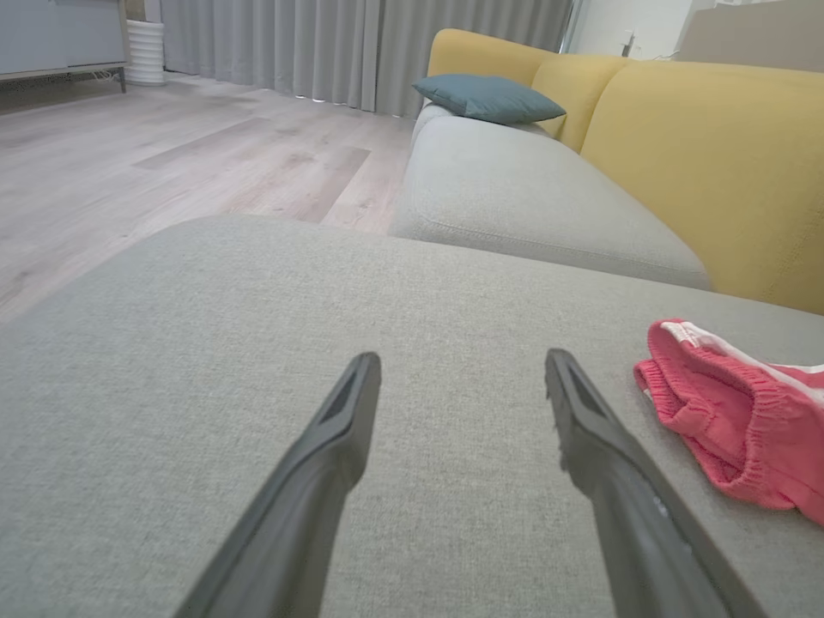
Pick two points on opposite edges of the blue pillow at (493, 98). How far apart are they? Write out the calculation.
Actual span ≈ 64.3 cm
Opposite edges: (415, 83), (565, 113)
Span in pixels = sqrt((565 - 415)^2 + (113 - 83)^2) = 153 px
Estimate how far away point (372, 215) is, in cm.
151.0
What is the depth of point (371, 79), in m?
3.304
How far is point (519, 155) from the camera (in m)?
1.041
